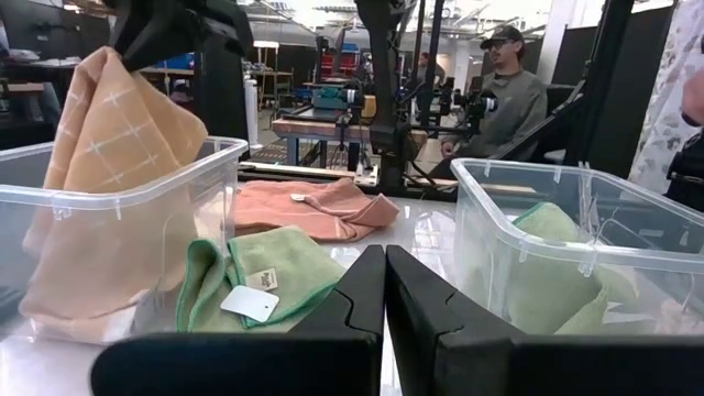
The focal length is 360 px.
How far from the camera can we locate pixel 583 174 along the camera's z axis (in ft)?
1.507

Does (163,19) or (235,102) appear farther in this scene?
(235,102)

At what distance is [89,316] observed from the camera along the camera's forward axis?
1.016 feet

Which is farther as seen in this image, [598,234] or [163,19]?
[598,234]

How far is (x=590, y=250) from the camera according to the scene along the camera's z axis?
233mm

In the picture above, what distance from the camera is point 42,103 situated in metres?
3.474

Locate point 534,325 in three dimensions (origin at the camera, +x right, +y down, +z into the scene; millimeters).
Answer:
(139, 96, 275)

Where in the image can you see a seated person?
[508,94]

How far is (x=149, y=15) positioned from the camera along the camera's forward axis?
1.083ft

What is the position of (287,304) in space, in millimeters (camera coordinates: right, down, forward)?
(-67, 103, 359)

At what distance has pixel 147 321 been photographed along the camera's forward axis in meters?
0.332

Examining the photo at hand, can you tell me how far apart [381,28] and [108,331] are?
56.9 centimetres

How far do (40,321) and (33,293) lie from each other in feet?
0.095

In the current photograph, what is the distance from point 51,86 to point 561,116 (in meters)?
4.563

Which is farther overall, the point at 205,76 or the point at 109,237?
the point at 205,76

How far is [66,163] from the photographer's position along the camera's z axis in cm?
29.5

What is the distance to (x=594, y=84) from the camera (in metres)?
0.635

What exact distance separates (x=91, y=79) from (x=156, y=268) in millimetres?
174
